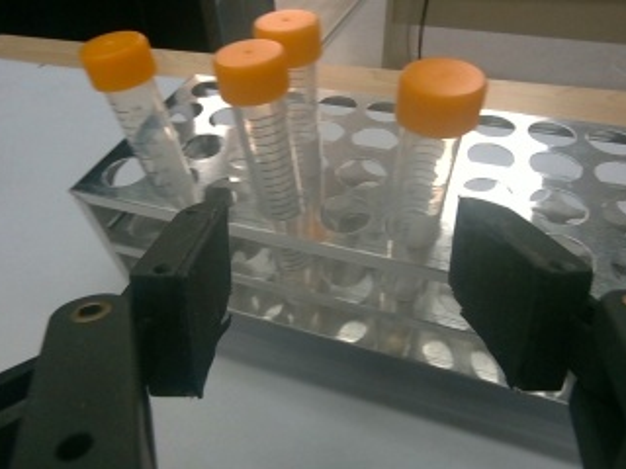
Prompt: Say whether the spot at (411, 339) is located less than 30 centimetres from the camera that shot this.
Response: Yes.

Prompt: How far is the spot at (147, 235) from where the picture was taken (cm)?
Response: 17.7 centimetres.

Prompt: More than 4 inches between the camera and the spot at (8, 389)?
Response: No.

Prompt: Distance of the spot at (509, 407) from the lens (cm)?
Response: 17.1 centimetres.

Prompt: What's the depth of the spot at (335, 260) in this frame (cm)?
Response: 15.0 centimetres.

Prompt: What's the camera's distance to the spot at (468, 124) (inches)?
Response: 4.0 inches.

